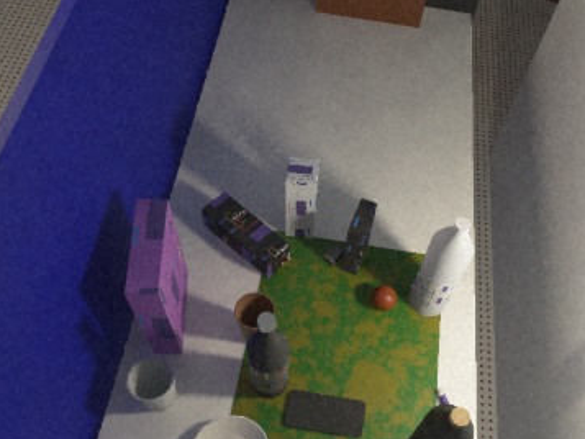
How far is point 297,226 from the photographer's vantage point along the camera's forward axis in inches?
55.01

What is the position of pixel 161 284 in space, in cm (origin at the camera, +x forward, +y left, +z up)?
(106.3, 22.4, -11.4)

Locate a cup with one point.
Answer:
[251, 310]

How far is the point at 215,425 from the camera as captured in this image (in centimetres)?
116.3

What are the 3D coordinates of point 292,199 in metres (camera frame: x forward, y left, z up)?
(1.310, -0.002, 0.042)

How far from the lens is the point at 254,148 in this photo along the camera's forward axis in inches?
62.41

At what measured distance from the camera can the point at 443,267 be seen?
1144 mm

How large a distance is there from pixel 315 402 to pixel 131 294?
0.430 metres

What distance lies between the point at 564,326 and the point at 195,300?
0.895m

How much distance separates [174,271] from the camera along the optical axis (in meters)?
1.196

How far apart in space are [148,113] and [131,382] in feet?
1.820

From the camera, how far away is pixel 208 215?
138.3 centimetres

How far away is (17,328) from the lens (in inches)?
34.01

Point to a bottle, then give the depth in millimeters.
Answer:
[267, 357], 1045 millimeters

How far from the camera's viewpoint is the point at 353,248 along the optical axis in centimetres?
129.1
